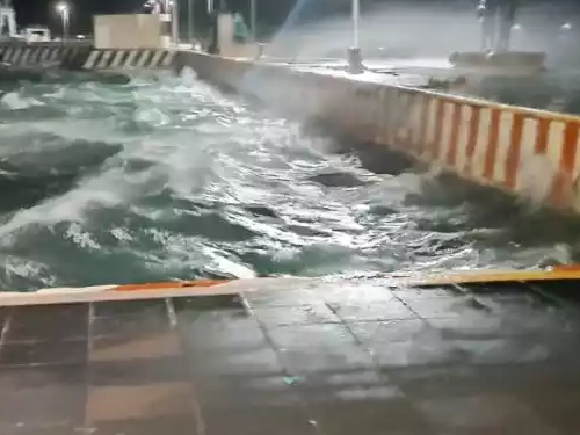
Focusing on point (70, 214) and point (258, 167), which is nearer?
point (70, 214)

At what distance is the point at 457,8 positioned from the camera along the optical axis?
76.6 meters

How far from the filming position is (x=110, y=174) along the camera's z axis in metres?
15.8

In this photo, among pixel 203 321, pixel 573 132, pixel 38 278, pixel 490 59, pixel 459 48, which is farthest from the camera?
pixel 459 48

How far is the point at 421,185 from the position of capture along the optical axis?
14.3 m

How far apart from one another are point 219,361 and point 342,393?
68cm

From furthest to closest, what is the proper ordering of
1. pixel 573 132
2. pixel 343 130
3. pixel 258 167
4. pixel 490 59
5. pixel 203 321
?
pixel 490 59, pixel 343 130, pixel 258 167, pixel 573 132, pixel 203 321

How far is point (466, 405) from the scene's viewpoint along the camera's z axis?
13.9 feet

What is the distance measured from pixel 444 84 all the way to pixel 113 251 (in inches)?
601

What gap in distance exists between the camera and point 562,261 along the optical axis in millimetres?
9551

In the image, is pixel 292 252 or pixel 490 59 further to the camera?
pixel 490 59

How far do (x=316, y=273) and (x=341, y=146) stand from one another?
1011cm

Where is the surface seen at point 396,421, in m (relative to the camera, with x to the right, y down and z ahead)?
(0.38, 0.72, 4.10)

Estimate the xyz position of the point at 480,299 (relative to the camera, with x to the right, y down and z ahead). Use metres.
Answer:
(0.99, 0.43, 5.96)

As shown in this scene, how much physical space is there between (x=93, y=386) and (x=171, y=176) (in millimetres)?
10903

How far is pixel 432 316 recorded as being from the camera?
564 centimetres

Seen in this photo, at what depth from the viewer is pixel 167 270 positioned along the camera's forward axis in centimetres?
972

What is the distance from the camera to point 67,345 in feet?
17.0

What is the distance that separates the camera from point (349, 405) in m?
4.28

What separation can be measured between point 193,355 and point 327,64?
39341 millimetres

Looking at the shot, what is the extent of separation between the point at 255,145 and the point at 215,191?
5.98 meters

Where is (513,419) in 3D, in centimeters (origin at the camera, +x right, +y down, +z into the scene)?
(79, 71, 410)

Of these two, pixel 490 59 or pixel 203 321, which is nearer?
pixel 203 321
